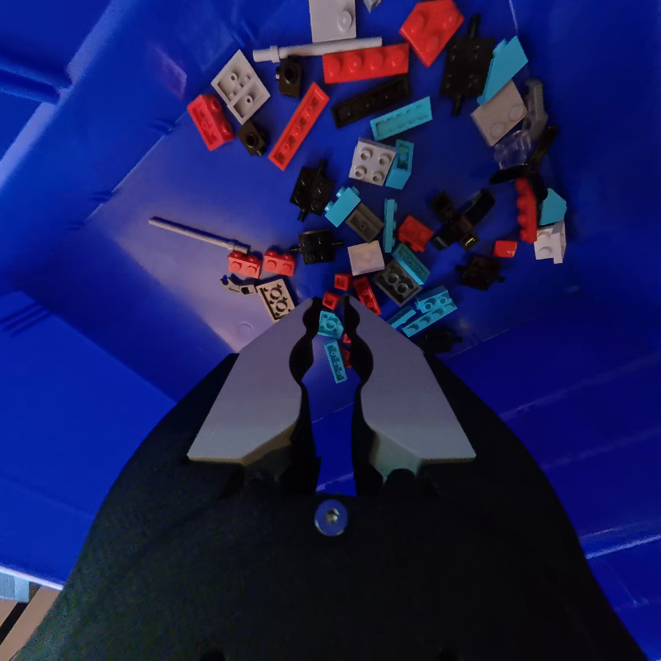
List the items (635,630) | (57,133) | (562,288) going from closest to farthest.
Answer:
1. (57,133)
2. (562,288)
3. (635,630)

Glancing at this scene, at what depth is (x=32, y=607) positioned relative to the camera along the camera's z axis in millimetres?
1502

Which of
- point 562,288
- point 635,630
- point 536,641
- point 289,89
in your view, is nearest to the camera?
point 536,641

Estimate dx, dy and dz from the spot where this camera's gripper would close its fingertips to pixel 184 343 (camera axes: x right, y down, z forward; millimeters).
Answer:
(-94, 24, 25)

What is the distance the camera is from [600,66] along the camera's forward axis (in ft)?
0.282

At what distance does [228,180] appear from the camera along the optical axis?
0.128 m

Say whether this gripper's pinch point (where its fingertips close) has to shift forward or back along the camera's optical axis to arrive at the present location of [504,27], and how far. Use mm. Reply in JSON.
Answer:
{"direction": "back", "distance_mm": 50}

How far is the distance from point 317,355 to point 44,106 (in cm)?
14.8

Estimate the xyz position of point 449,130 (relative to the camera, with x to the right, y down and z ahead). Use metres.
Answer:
(0.051, -0.086, 0.119)

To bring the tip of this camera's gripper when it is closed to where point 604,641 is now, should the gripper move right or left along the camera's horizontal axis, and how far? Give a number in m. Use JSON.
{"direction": "right", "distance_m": 0.040}

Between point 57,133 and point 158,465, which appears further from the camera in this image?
point 57,133

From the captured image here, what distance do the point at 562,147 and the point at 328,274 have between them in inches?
4.44

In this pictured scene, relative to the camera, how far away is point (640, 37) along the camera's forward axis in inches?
2.93

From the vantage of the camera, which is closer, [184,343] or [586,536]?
[586,536]

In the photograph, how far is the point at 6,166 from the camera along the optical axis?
8.3 centimetres

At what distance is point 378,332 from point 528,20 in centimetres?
12.2

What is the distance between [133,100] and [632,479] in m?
0.221

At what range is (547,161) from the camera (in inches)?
4.85

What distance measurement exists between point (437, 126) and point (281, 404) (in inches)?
5.10

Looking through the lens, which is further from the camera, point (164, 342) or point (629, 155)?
point (164, 342)

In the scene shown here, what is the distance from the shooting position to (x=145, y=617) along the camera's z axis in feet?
0.131

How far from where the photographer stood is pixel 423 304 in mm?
154

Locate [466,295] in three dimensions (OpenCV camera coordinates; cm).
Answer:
(7.8, -2.0, 15.9)

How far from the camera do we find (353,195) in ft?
0.407

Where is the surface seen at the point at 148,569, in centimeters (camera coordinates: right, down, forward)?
(-2.9, 3.8, 4.4)

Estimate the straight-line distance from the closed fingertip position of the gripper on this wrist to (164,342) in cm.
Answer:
11.2

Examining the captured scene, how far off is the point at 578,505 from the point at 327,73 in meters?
0.192
